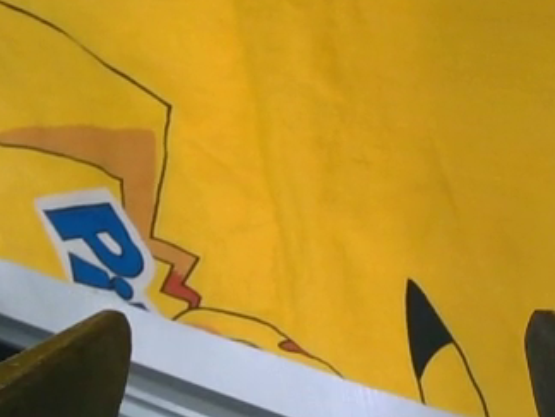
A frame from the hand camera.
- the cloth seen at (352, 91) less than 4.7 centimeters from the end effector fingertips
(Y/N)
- N
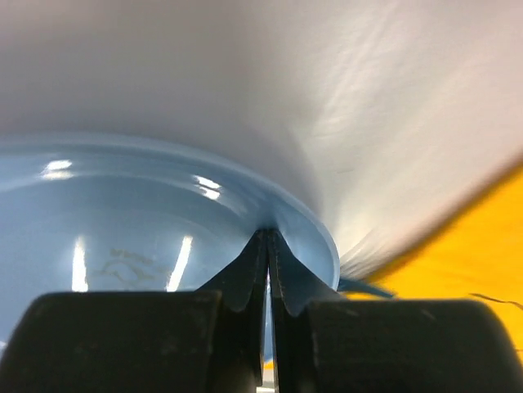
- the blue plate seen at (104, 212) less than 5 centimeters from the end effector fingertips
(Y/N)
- N
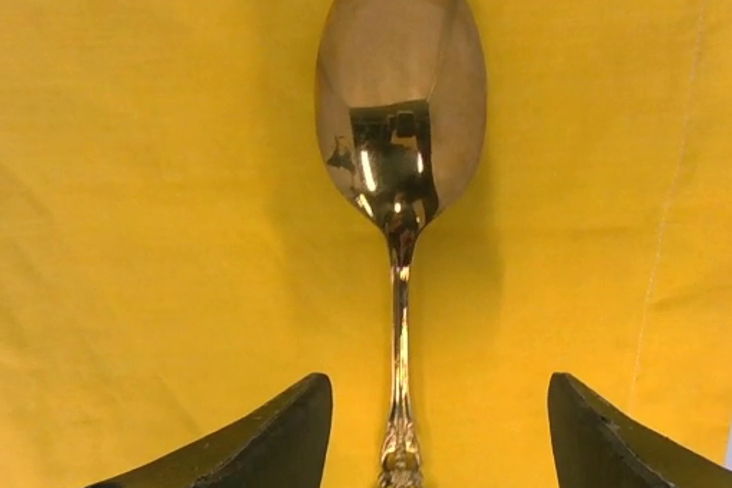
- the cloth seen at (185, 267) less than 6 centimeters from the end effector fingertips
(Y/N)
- N
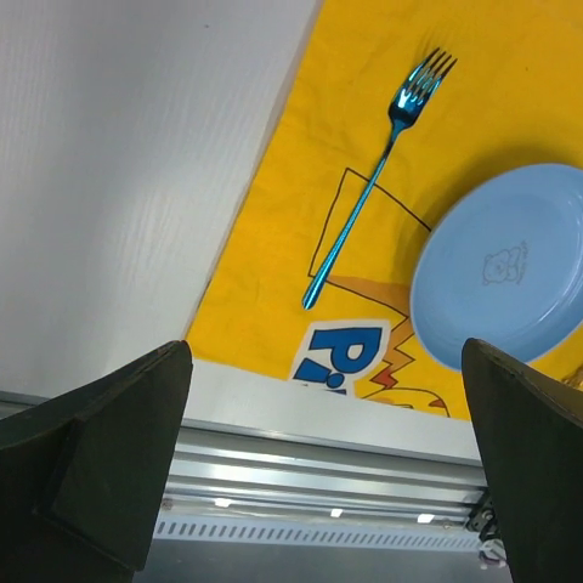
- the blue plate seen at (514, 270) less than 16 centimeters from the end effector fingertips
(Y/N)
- N
